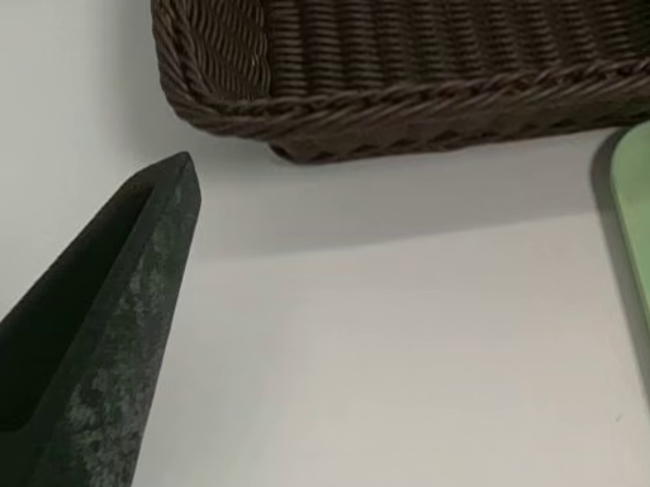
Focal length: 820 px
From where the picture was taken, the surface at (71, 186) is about 0.46 m away.
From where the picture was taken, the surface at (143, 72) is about 0.49 m away.
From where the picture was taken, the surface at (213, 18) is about 0.41 m away.
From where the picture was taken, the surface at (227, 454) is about 0.39 m away.
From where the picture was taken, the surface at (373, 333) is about 0.40 m away.
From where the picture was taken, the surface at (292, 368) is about 0.40 m away.
